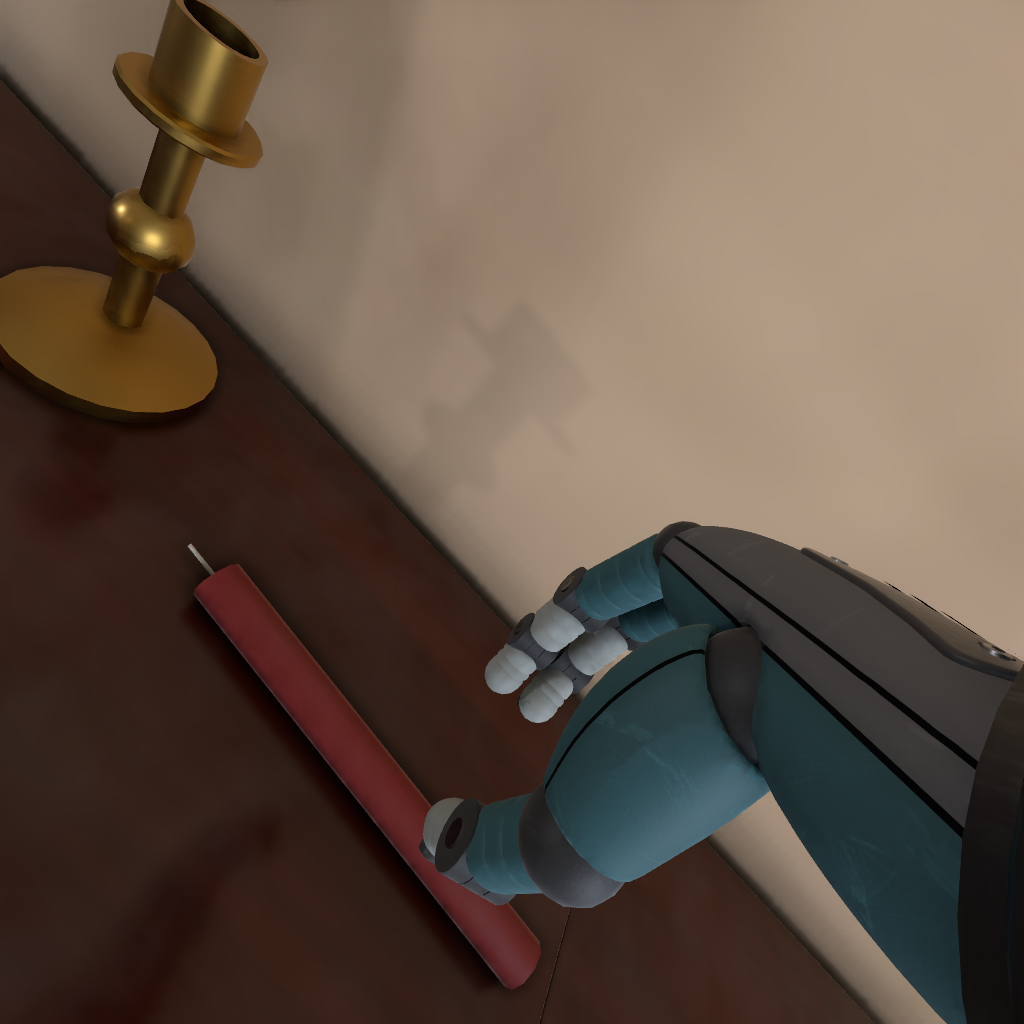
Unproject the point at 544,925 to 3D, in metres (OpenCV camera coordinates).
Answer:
(0.015, 0.188, 0.244)

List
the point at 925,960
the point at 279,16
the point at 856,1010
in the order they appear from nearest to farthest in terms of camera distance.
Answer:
the point at 925,960 < the point at 279,16 < the point at 856,1010

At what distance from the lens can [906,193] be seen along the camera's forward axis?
199 mm

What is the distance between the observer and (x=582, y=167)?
23.4cm

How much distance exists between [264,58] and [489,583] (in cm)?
26.9

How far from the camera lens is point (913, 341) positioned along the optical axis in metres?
0.22

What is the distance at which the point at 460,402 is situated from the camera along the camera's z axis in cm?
30.2

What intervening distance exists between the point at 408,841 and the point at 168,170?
27.1 centimetres

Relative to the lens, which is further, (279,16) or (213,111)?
(279,16)

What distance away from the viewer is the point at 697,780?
2.76 inches

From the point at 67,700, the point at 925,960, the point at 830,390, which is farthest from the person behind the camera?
the point at 830,390

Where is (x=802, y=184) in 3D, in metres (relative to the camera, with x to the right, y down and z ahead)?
(0.113, -0.127, 0.209)

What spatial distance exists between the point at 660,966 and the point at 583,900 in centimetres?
26.7

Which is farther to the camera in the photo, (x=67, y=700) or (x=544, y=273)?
(x=544, y=273)

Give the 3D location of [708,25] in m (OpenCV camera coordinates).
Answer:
(0.073, -0.181, 0.201)

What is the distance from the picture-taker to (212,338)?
309mm

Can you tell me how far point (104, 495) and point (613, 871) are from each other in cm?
23.9

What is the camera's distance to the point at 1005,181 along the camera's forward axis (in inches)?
7.43

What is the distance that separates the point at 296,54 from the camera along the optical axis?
0.26m

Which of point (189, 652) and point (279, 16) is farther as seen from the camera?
point (279, 16)

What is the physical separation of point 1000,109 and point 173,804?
0.36 m

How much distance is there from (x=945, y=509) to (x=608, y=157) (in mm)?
212

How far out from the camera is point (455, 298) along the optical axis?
0.915 feet
